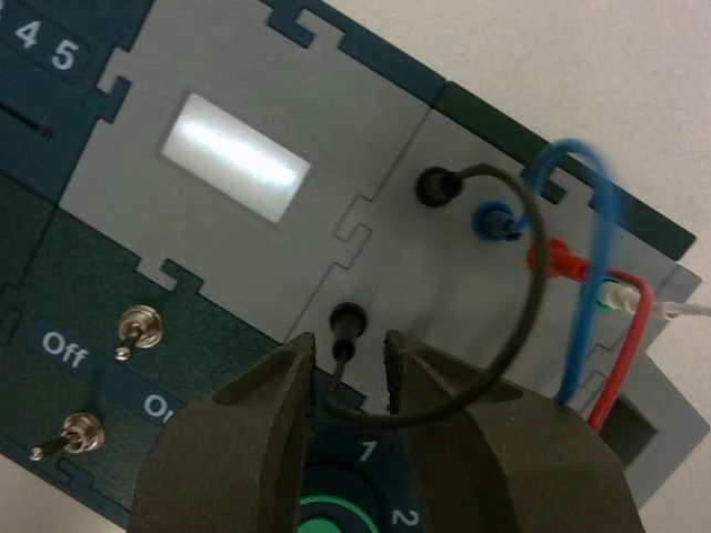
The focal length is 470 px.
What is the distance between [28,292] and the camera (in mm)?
174

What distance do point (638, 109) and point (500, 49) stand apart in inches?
2.88

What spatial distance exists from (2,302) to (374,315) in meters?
0.14

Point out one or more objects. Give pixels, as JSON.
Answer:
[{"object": "black wire", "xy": [540, 270]}]

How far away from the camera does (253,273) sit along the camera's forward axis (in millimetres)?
170

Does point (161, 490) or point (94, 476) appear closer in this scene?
point (161, 490)

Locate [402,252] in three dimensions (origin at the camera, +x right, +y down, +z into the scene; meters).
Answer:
(0.016, -0.005, 0.167)

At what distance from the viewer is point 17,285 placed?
0.17 meters

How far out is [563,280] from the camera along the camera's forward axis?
16.6 cm

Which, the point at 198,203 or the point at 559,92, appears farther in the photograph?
the point at 559,92

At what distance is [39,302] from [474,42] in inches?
8.92

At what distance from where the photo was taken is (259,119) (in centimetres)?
16.1

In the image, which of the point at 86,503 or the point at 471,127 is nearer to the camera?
the point at 471,127

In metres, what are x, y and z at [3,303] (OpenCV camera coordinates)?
(-0.137, 0.015, 0.175)

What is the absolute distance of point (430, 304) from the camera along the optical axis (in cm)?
17.0

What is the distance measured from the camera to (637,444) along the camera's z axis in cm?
17.7

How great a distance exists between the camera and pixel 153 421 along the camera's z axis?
0.18 meters

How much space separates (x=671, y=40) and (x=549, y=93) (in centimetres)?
5.9
